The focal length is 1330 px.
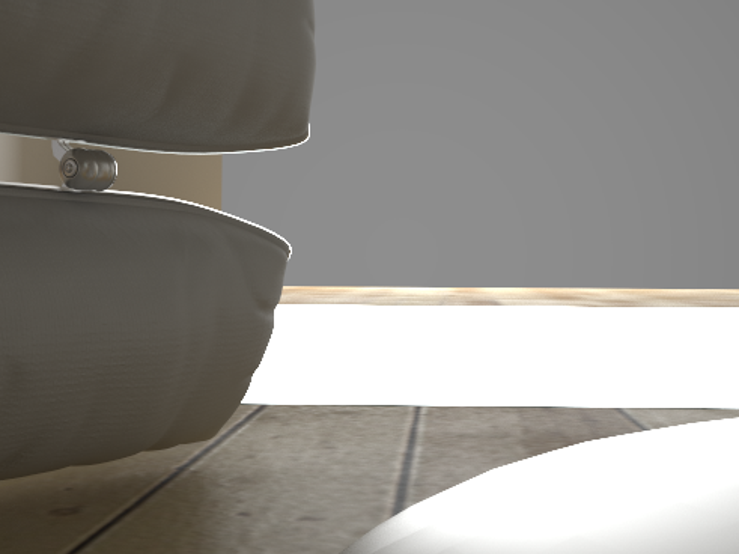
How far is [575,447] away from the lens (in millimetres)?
475

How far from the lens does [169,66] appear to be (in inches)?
23.4

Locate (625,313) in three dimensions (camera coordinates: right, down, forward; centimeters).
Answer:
(57, 8, 299)

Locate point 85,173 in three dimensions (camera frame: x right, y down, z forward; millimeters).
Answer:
(-134, -49, 628)

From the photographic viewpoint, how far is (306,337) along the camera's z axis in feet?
6.50

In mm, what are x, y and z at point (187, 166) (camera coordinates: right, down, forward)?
(-838, -511, 6149)

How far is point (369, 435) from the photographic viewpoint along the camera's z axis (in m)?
0.87

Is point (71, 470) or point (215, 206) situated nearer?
point (71, 470)

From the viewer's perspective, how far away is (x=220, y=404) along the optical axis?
0.70m

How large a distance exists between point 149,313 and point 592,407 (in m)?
0.52

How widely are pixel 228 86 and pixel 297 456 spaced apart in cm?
24

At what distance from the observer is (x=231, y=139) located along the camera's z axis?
0.70 meters

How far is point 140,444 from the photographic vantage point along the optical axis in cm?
65

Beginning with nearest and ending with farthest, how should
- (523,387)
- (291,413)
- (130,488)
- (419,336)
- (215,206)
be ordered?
(130,488)
(291,413)
(523,387)
(419,336)
(215,206)

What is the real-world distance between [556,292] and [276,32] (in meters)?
4.53

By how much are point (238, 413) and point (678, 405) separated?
13.6 inches

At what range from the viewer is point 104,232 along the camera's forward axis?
62cm

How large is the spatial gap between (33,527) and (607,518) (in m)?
0.31

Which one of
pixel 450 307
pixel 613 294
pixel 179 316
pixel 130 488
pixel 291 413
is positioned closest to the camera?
pixel 179 316

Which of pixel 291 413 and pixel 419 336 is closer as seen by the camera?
pixel 291 413

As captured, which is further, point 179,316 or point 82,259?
point 179,316

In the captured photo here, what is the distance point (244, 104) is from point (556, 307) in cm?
276

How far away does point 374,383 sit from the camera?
4.09 ft
